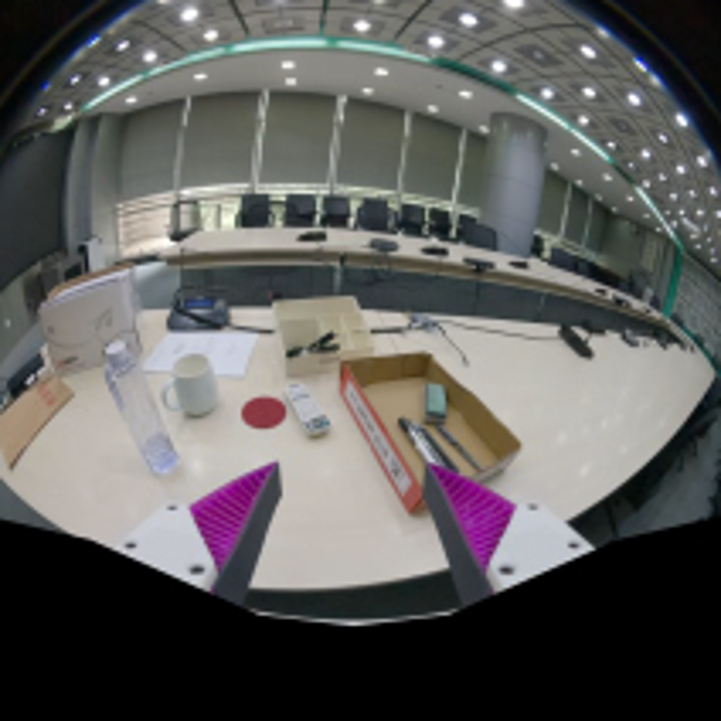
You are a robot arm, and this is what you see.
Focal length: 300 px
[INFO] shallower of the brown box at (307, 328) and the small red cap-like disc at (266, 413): the small red cap-like disc
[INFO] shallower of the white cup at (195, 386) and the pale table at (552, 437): the white cup
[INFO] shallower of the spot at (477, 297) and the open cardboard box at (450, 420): the open cardboard box at (450, 420)
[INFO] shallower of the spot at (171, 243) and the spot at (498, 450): the spot at (498, 450)
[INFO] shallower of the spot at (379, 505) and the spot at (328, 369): the spot at (379, 505)
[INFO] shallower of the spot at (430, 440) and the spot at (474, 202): the spot at (430, 440)
